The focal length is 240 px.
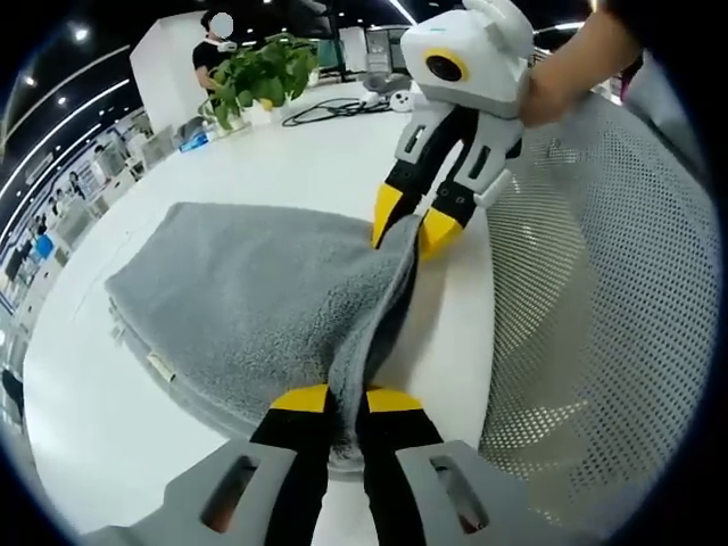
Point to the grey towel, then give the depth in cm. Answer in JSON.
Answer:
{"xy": [257, 297], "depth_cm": 14.9}

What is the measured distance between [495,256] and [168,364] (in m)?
0.262

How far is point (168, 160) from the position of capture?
2.229 ft

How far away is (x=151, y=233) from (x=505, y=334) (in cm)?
47.8

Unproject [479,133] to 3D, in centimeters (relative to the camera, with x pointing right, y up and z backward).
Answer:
(8.3, 9.6, -12.6)

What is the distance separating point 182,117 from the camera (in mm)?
1870

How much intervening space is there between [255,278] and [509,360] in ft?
0.584

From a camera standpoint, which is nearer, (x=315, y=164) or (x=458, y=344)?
(x=458, y=344)

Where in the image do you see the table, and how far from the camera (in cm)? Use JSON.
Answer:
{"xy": [283, 158], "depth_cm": 35.9}

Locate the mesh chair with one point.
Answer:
[604,297]

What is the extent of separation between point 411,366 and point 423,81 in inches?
7.34

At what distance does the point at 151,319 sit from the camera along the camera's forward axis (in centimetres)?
14.5

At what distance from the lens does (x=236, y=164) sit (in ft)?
1.296

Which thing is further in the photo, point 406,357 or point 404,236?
point 404,236

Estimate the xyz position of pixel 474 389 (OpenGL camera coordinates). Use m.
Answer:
(0.069, -0.065, -0.116)

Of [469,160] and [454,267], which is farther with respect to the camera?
[454,267]

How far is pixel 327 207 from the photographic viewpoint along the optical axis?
0.794ft

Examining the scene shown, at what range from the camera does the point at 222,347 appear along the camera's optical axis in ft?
0.418

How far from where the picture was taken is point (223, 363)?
12.0 centimetres

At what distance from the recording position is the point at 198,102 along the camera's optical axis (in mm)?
1877
